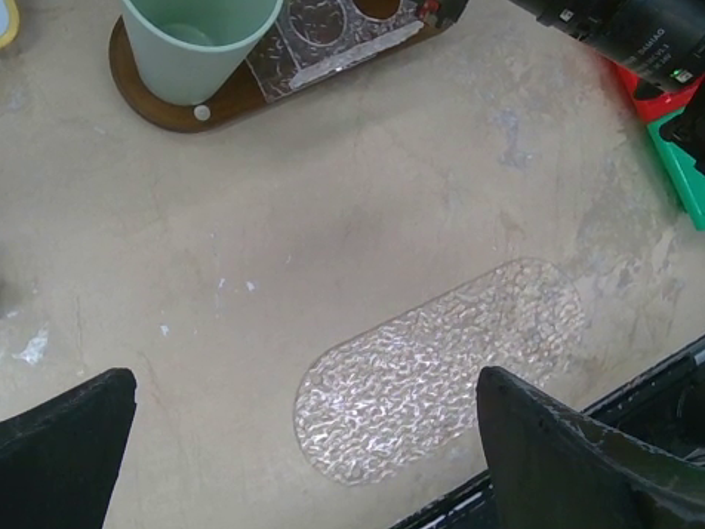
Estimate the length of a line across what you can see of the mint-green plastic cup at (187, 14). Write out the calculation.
Real span ≈ 7.7 cm
Opposite edges: (123, 14), (277, 14)
Span in the image = 277 − 123 = 154 px
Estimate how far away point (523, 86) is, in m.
0.536
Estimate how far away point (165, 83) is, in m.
0.359
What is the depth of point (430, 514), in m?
0.490
